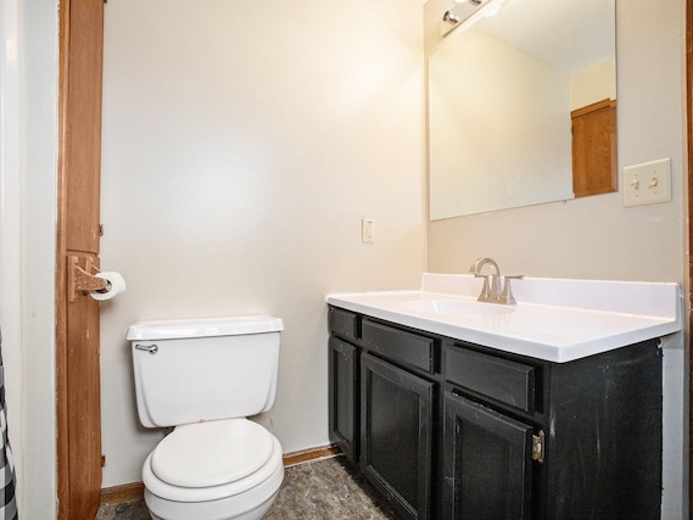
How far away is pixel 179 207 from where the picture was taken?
1444 mm

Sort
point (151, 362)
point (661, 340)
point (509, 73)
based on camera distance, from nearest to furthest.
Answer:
1. point (661, 340)
2. point (151, 362)
3. point (509, 73)

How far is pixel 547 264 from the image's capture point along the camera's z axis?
4.26 ft

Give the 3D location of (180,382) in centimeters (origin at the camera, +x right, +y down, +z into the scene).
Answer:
(-60, 44, 126)

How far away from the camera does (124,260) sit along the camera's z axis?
1367 mm

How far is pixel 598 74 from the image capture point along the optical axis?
44.6 inches

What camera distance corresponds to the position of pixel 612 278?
1.10 m

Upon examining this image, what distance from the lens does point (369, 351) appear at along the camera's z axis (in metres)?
1.36

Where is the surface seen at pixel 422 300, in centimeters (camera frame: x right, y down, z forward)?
(34, 18, 157)

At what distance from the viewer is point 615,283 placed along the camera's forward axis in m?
1.07

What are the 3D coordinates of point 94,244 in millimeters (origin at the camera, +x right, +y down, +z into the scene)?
(-914, -57, 1279)

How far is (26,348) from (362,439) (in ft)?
3.70

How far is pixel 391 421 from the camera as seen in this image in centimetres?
122

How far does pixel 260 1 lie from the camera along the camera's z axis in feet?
5.15

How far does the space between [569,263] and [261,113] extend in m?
1.40

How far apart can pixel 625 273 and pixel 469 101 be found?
1.03 metres

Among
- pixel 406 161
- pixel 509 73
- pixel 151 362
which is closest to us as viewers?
pixel 151 362

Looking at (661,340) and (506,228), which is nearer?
(661,340)

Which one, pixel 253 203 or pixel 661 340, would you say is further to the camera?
pixel 253 203

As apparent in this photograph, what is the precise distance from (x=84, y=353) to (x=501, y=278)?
1.54 metres

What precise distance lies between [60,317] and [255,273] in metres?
0.71

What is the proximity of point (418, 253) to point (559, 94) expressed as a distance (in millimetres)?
944

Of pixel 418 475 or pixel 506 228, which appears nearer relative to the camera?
pixel 418 475
